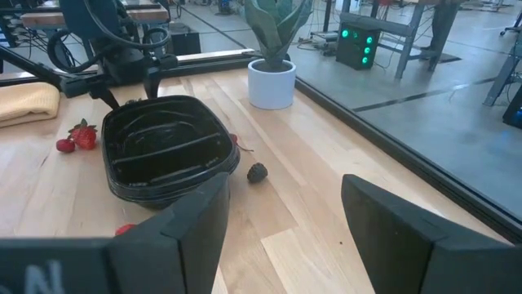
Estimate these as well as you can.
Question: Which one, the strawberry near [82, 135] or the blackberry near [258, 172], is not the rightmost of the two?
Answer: The strawberry

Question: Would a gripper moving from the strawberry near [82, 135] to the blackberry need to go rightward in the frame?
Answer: Yes

